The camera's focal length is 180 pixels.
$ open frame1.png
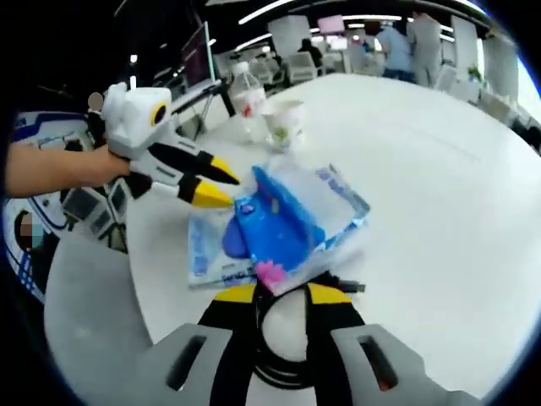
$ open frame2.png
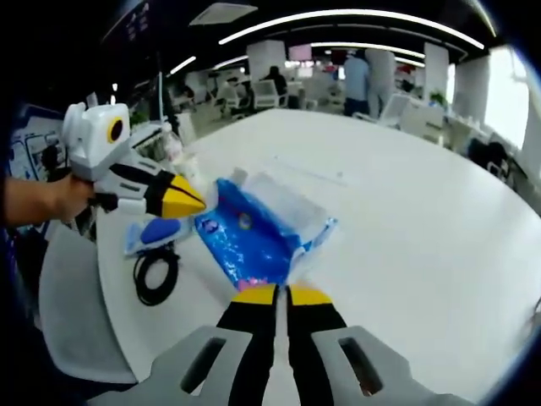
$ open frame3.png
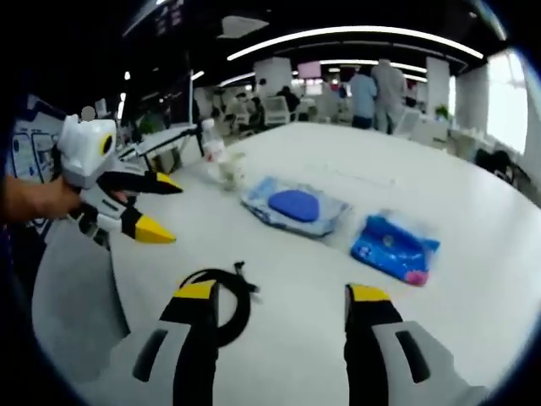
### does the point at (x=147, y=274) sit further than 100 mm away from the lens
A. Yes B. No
A

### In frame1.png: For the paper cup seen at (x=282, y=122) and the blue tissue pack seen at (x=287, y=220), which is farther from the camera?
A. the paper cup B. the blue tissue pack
A

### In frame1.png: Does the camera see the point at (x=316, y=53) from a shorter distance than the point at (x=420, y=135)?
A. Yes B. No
B

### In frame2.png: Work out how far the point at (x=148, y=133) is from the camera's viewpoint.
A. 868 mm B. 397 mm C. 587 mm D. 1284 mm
C

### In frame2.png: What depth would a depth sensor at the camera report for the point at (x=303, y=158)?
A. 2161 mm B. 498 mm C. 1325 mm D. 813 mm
B

